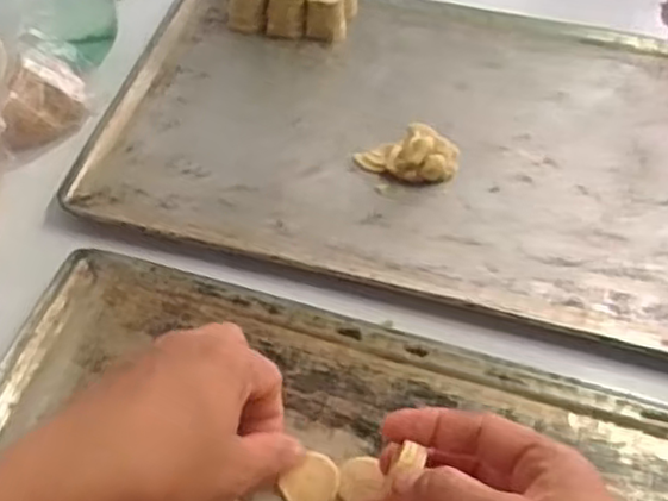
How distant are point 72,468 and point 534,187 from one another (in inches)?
15.70

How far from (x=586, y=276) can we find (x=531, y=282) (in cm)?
3.8

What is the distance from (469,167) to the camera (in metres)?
0.61

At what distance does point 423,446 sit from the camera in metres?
0.39

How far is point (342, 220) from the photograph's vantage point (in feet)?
1.80

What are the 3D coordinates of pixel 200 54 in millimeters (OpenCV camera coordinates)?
(-107, -158, 662)

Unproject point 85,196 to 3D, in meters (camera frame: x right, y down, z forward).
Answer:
(-0.161, -0.035, 0.525)

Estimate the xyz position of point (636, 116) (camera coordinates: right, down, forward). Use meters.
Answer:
(0.225, -0.101, 0.668)

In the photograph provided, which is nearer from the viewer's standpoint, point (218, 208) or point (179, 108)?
point (218, 208)

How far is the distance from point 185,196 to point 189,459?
250 millimetres

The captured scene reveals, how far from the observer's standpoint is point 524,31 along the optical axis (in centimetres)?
73.1

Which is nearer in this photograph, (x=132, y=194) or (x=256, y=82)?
(x=132, y=194)

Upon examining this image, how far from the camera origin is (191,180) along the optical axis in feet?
1.83

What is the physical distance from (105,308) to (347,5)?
0.35 m

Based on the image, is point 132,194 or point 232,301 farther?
point 132,194

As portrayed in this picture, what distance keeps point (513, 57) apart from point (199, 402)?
0.47 metres

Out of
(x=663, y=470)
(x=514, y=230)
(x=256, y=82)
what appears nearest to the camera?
(x=663, y=470)

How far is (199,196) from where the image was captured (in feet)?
1.80

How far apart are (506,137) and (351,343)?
0.24 m

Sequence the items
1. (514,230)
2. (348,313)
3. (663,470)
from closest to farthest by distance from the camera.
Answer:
(663,470), (348,313), (514,230)

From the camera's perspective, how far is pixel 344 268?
517mm

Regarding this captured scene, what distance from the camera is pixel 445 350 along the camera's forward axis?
483 millimetres

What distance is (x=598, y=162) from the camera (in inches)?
24.71
